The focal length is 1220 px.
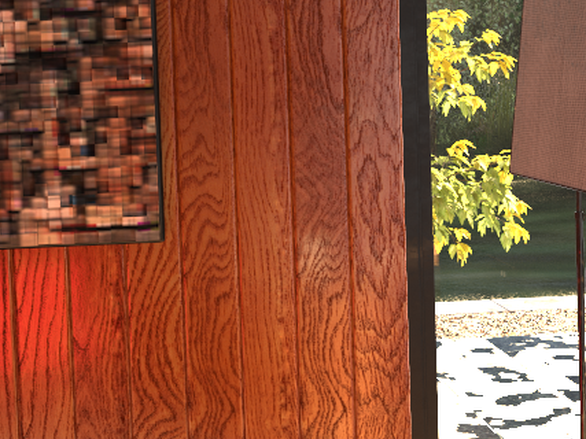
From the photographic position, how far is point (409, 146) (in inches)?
105

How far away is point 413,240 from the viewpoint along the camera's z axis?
8.80ft

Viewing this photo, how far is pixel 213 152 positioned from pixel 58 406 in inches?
24.6

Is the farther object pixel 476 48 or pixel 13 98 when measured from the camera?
pixel 476 48

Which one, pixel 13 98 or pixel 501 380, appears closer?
pixel 13 98

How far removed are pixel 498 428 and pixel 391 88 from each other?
31.5 inches

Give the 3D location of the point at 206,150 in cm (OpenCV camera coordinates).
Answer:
(-18, -14, 253)

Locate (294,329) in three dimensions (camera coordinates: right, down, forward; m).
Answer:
(0.00, 0.23, 2.60)

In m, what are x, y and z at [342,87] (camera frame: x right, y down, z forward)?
(0.10, -0.28, 2.56)

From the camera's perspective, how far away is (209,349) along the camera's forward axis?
2582 mm

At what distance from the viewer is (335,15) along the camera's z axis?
2.54 m

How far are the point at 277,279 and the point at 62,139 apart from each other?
541mm

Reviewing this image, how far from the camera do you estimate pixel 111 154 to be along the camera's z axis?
244 centimetres

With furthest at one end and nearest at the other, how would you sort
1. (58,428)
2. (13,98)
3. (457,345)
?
(457,345) → (58,428) → (13,98)

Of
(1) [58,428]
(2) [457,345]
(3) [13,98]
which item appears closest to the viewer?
(3) [13,98]

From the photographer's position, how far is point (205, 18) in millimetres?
2498

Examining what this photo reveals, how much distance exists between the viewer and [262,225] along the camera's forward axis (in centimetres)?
257

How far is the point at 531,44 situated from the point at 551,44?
7cm

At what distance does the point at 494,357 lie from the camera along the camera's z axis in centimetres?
276

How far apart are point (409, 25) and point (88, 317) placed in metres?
0.92

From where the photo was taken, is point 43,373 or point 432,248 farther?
point 432,248

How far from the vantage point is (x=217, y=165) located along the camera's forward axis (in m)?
2.54

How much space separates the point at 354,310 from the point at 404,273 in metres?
0.13
